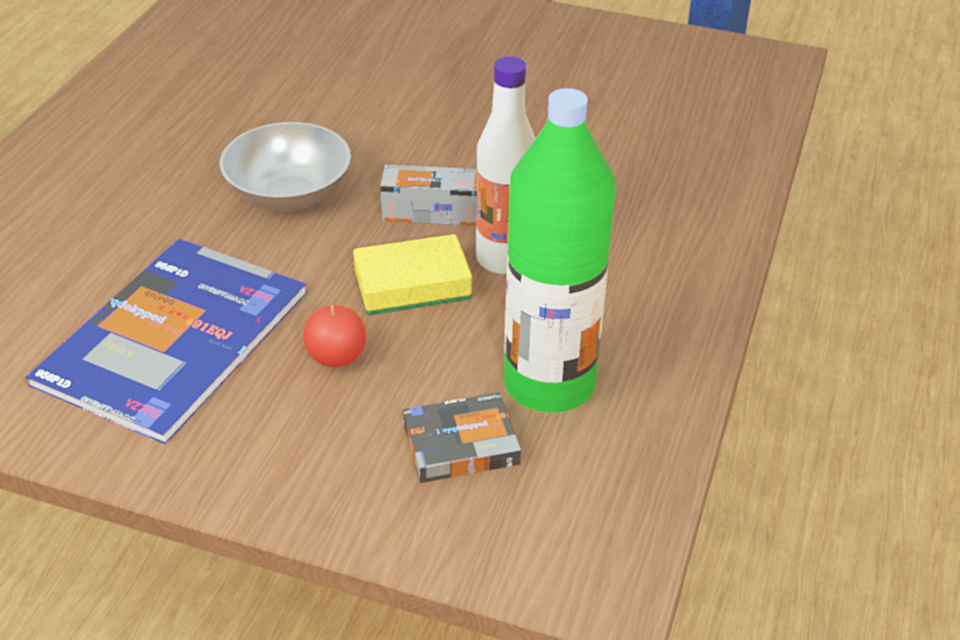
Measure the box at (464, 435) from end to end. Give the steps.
Actual size ≈ 9.3 cm
Endpoints: (410, 446), (512, 427)
Apparent size = sqrt((512 - 410)^2 + (446 - 427)^2) = 104 px
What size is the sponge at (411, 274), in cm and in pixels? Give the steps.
Actual size ≈ 11.2 cm
Endpoints: (358, 283), (467, 266)
Apparent size = sqrt((467 - 358)^2 + (283 - 266)^2) = 110 px
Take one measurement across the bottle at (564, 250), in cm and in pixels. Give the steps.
Actual size ≈ 8.4 cm
Endpoints: (508, 248), (608, 253)
Apparent size = sqrt((608 - 508)^2 + (253 - 248)^2) = 100 px
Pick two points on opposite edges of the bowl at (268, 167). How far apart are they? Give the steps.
Actual size ≈ 13.9 cm
Endpoints: (220, 167), (347, 167)
Apparent size = 347 - 220 = 127 px
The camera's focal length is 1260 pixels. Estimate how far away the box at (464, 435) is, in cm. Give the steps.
Depth = focal length * actual size / apparent size = 1260 * 9.3 / 104 = 112.7 cm
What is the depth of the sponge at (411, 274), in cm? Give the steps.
Depth = focal length * actual size / apparent size = 1260 * 11.2 / 110 = 128.3 cm
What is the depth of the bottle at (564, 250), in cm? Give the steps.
Depth = focal length * actual size / apparent size = 1260 * 8.4 / 100 = 105.8 cm
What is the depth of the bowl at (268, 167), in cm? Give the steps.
Depth = focal length * actual size / apparent size = 1260 * 13.9 / 127 = 137.9 cm
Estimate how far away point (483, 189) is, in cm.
125.4
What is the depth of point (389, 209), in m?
1.36
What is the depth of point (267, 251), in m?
1.34
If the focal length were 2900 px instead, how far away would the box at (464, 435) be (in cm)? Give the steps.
Depth = focal length * actual size / apparent size = 2900 * 9.3 / 104 = 259.3 cm
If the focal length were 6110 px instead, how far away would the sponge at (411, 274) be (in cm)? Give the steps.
Depth = focal length * actual size / apparent size = 6110 * 11.2 / 110 = 622.1 cm
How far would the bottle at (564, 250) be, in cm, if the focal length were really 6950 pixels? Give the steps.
Depth = focal length * actual size / apparent size = 6950 * 8.4 / 100 = 583.8 cm
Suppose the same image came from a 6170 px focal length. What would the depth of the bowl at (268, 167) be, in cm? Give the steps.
Depth = focal length * actual size / apparent size = 6170 * 13.9 / 127 = 675.3 cm
